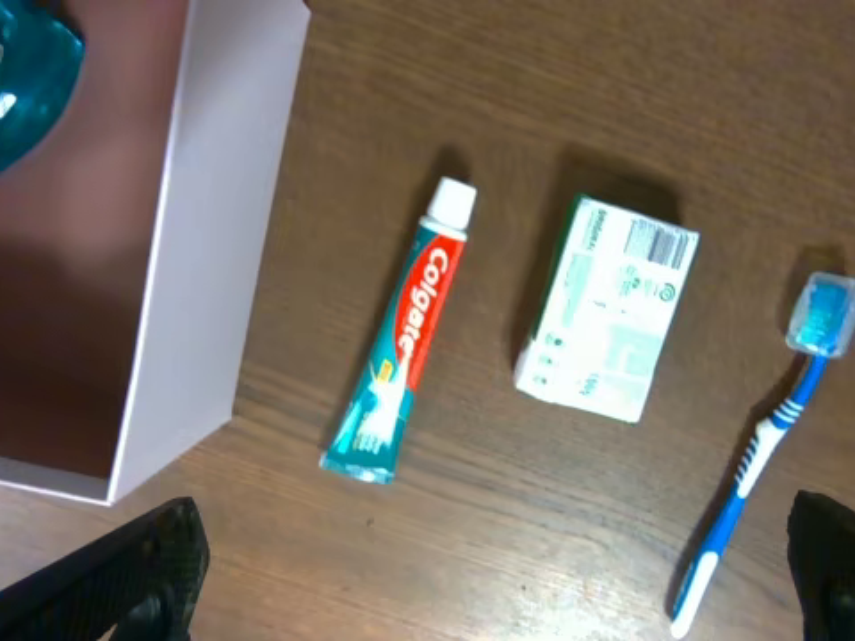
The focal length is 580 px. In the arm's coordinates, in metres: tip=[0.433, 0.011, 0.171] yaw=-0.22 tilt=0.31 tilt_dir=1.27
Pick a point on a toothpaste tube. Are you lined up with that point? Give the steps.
Toothpaste tube: at (358, 456)
Spot straight below the gripper: (475, 348)
Offset right in the image ≈ -0.054 m
Offset up in the image ≈ -0.049 m
Image right, in the arm's axes = (cos(yaw), sin(yaw)) = (cos(-0.22), sin(-0.22)) = (0.976, -0.218)
Image up, in the arm's axes = (-sin(yaw), cos(yaw)) = (0.218, 0.976)
Move = offset right × image right + offset up × image up = -0.054 × (0.976, -0.218) + (-0.049) × (0.218, 0.976) = (-0.063, -0.036) m
New position = tip + move = (0.433, 0.011) + (-0.063, -0.036) = (0.370, -0.025) m
Distance to move = √((-0.063)² + (-0.036)²) = 0.073 m
Lined up (within 0.02 m)? 0.073 ≥ 0.02, so no
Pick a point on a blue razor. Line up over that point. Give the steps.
Blue razor: at (827, 312)
Spot straight below the gripper: (475, 348)
Offset right in the image ≈ 0.156 m
Offset up in the image ≈ 0.019 m
Image right, in the arm's axes = (cos(yaw), sin(yaw)) = (cos(-0.22), sin(-0.22)) = (0.976, -0.218)
Image up, in the arm's axes = (-sin(yaw), cos(yaw)) = (0.218, 0.976)
Move = offset right × image right + offset up × image up = 0.156 × (0.976, -0.218) + 0.019 × (0.218, 0.976) = (0.156, -0.015) m
New position = tip + move = (0.433, 0.011) + (0.156, -0.015) = (0.589, -0.004) m
Distance to move = √(0.156² + (-0.015)²) = 0.157 m
Lined up already (within 0.02 m)? 0.157 ≥ 0.02, so no
